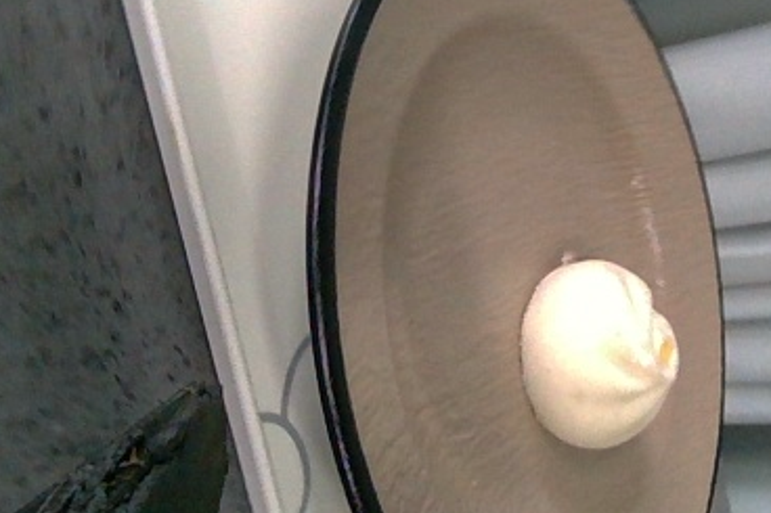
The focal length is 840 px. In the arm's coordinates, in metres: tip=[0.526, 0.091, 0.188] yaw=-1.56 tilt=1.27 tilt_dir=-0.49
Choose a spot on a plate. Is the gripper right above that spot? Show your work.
Plate: at (503, 139)
Going straight down, the gripper lands at: (33, 477)
Offset right in the picture ~ 0.097 m
Offset up in the picture ~ 0.113 m
Picture right, in the arm's axes = (cos(yaw), sin(yaw)) = (cos(-1.56), sin(-1.56)) = (0.011, -1.000)
Picture up, in the arm's axes = (-sin(yaw), cos(yaw)) = (1.000, 0.011)
Move = offset right * picture right + offset up * picture up = 0.097 * (0.011, -1.000) + 0.113 * (1.000, 0.011) = (0.114, -0.096) m
Target = tip + move = (0.526, 0.091) + (0.114, -0.096) = (0.640, -0.005) m
Length of the move = sqrt(0.114**2 + (-0.096)**2) = 0.149 m
Lined up (within 0.02 m)? 0.149 >= 0.02, so no
